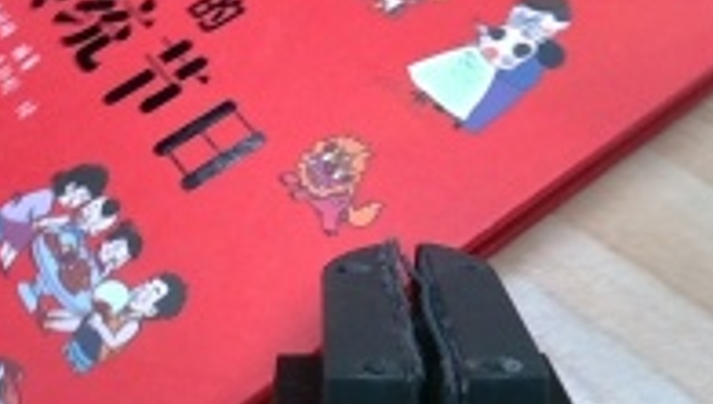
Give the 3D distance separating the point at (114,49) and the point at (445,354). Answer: 9.2 cm
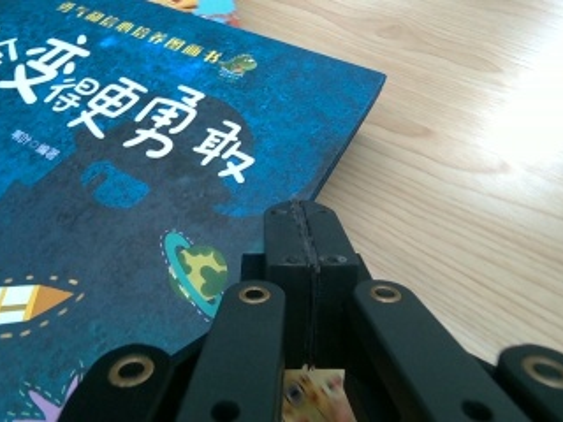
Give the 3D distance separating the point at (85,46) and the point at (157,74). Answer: 3.8 cm
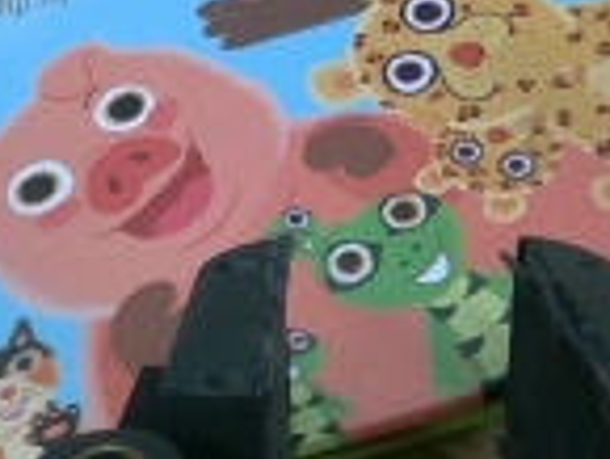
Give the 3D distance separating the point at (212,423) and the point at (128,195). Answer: 7.6 cm
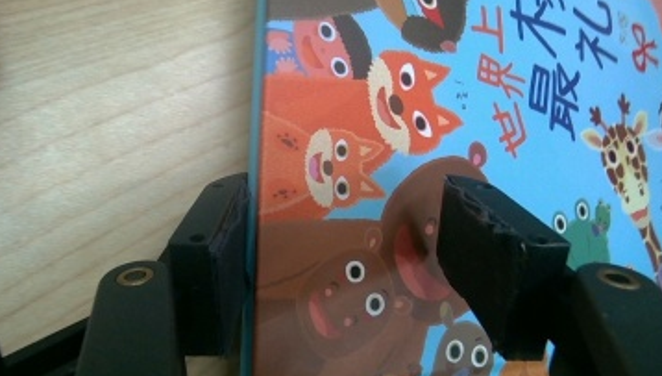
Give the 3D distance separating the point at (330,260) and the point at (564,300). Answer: 4.7 cm
